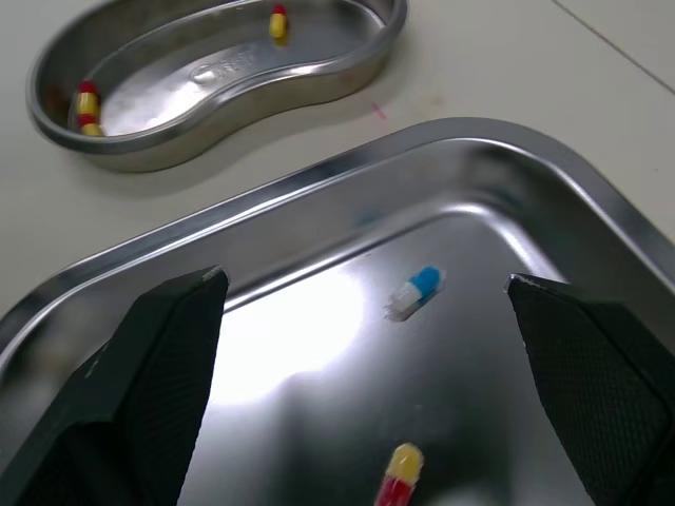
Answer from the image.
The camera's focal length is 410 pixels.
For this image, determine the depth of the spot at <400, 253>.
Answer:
15.6 cm
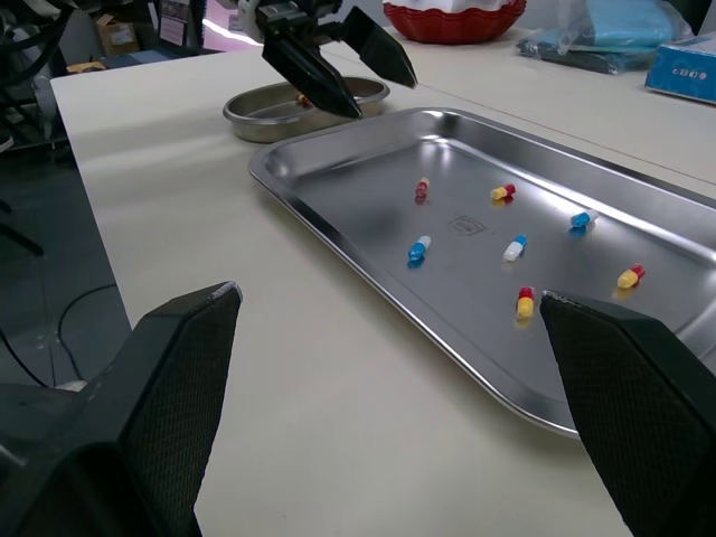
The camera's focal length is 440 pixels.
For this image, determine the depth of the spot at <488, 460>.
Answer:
15.9 cm
